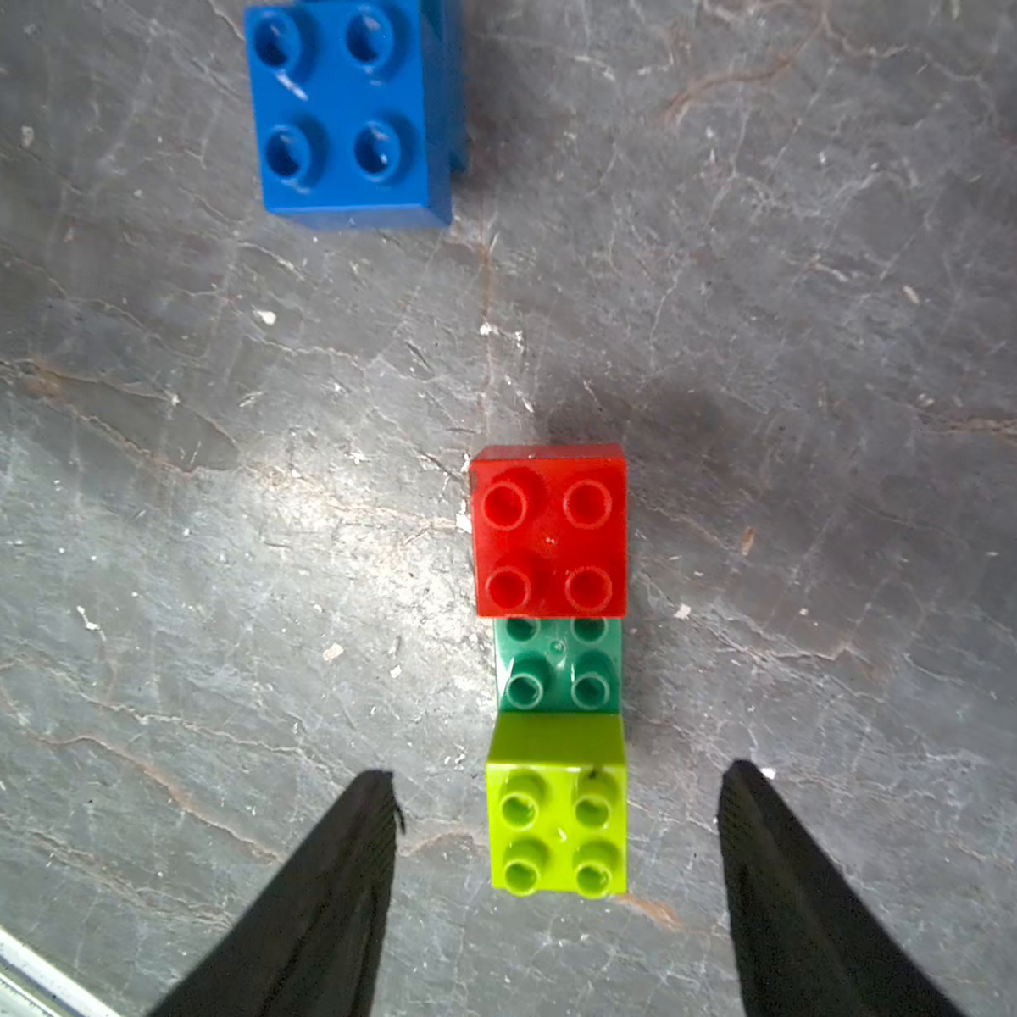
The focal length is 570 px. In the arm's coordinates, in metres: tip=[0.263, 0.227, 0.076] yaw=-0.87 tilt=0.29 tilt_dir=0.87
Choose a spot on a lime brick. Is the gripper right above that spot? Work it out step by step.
Lime brick: at (556, 807)
Spot straight below the gripper: (563, 679)
Offset right in the image ~ -0.001 m
Offset up in the image ~ -0.020 m
Image right, in the arm's axes = (cos(yaw), sin(yaw)) = (cos(-0.87), sin(-0.87)) = (0.645, -0.764)
Image up, in the arm's axes = (-sin(yaw), cos(yaw)) = (0.764, 0.645)
Move = offset right * image right + offset up * image up = -0.001 * (0.645, -0.764) + (-0.020) * (0.764, 0.645) = (-0.016, -0.012) m
Goal = tip + move = (0.263, 0.227) + (-0.016, -0.012) = (0.247, 0.215) m
Distance to move = sqrt((-0.016)**2 + (-0.012)**2) = 0.02000 m
Lined up (within 0.02 m)? 0.02000 >= 0.02, so no
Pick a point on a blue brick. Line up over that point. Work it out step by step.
Blue brick: at (357, 116)
Spot straight below the gripper: (563, 679)
Offset right in the image ~ -0.037 m
Offset up in the image ~ 0.110 m
Image right, in the arm's axes = (cos(yaw), sin(yaw)) = (cos(-0.87), sin(-0.87)) = (0.645, -0.764)
Image up, in the arm's axes = (-sin(yaw), cos(yaw)) = (0.764, 0.645)
Move = offset right * image right + offset up * image up = -0.037 * (0.645, -0.764) + 0.110 * (0.764, 0.645) = (0.060, 0.099) m
Goal = tip + move = (0.263, 0.227) + (0.060, 0.099) = (0.323, 0.326) m
Distance to move = sqrt(0.060**2 + 0.099**2) = 0.116 m
Lined up already (within 0.02 m)? 0.116 >= 0.02, so no
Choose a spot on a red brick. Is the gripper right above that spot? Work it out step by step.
Red brick: at (547, 527)
Spot straight below the gripper: (563, 679)
Offset right in the image ~ -0.003 m
Offset up in the image ~ 0.041 m
Image right, in the arm's axes = (cos(yaw), sin(yaw)) = (cos(-0.87), sin(-0.87)) = (0.645, -0.764)
Image up, in the arm's axes = (-sin(yaw), cos(yaw)) = (0.764, 0.645)
Move = offset right * image right + offset up * image up = -0.003 * (0.645, -0.764) + 0.041 * (0.764, 0.645) = (0.029, 0.029) m
Goal = tip + move = (0.263, 0.227) + (0.029, 0.029) = (0.292, 0.256) m
Distance to move = sqrt(0.029**2 + 0.029**2) = 0.041 m
Lined up (within 0.02 m)? 0.041 >= 0.02, so no
